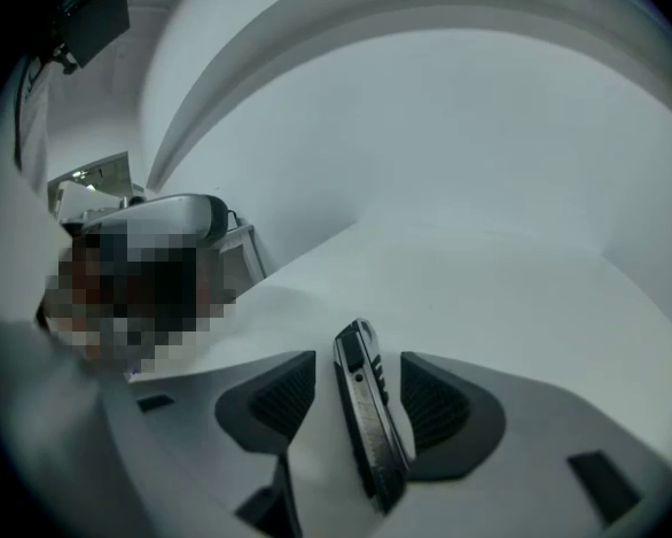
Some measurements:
[request] Where along the depth axis is point x=376, y=240, counting from the camera? Report lengths in centimeters. Digits only.
[reply] 38.8
[request] point x=249, y=278 or point x=245, y=138 nearer to camera
[reply] point x=245, y=138
[request] From this vantage point, how far off is point x=235, y=272? Report lengths in centimeters. Digits only.
[reply] 80.6
[request] Is point x=389, y=110 further back in the scene than point x=234, y=283?
[reply] no
[request] What is the distance between the camera and point x=372, y=249? Report lengths in centimeters. Digits only.
[reply] 35.4
[request] Please estimate how far point x=245, y=138 lies from point x=249, y=278. Report lengths in centimeters. Digits only.
[reply] 62.6
